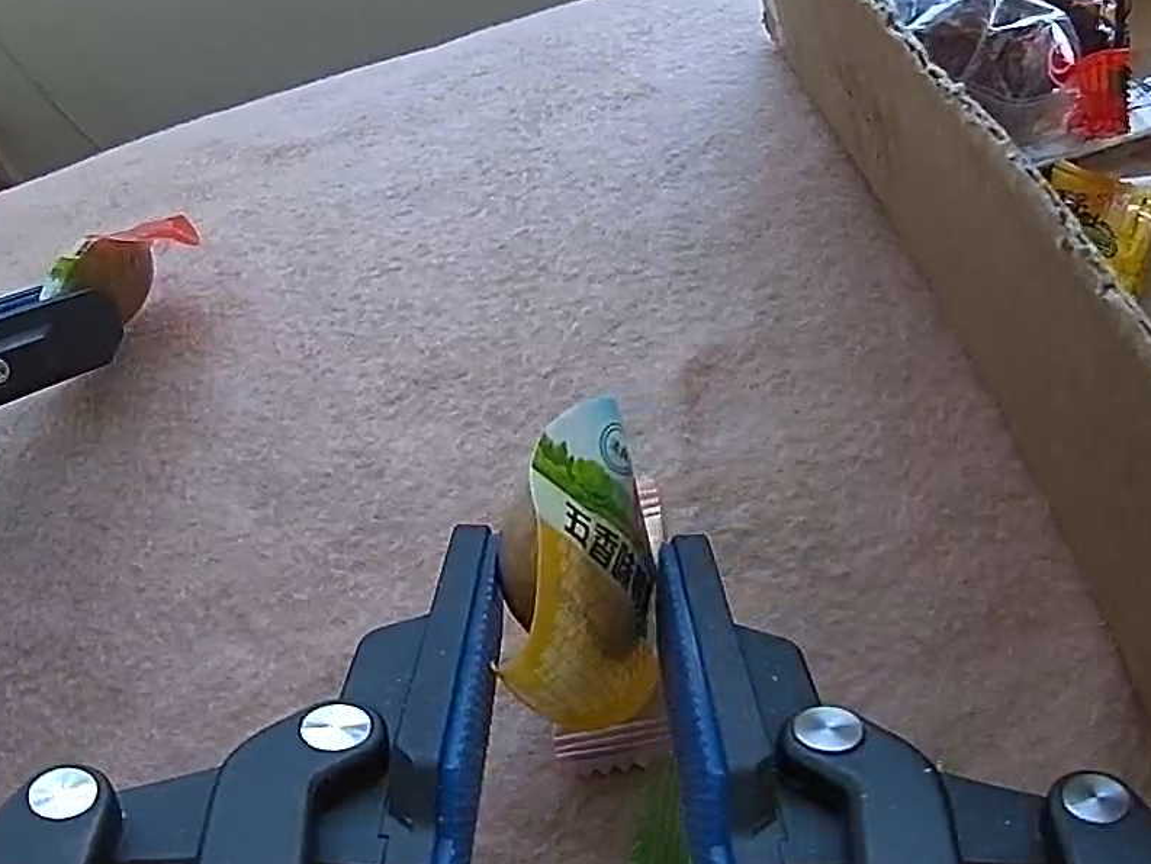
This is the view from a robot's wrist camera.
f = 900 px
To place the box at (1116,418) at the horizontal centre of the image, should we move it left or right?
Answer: Left
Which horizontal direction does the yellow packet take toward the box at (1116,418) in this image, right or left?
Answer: Right
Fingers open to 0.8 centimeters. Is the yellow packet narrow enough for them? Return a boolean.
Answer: False
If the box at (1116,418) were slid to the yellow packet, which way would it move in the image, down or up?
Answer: Down
